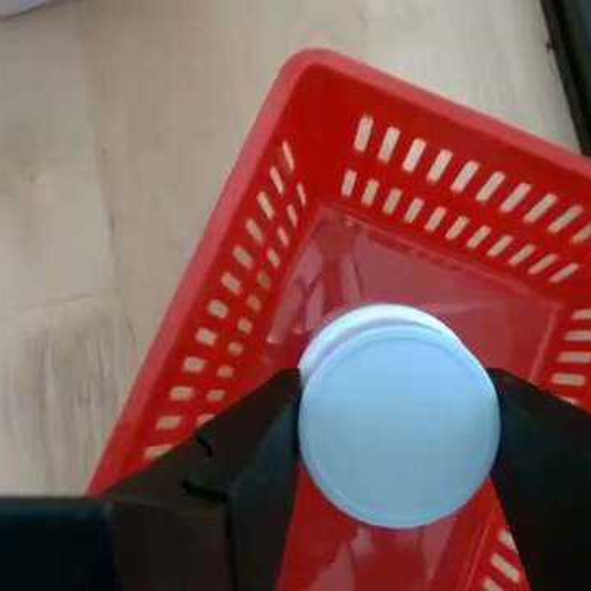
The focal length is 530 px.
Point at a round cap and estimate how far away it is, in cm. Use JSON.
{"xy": [398, 411], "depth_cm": 8.7}
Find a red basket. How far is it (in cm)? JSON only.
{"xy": [403, 204], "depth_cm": 15.3}
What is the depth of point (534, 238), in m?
0.146
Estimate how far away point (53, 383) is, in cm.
15.7
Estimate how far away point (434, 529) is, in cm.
15.7
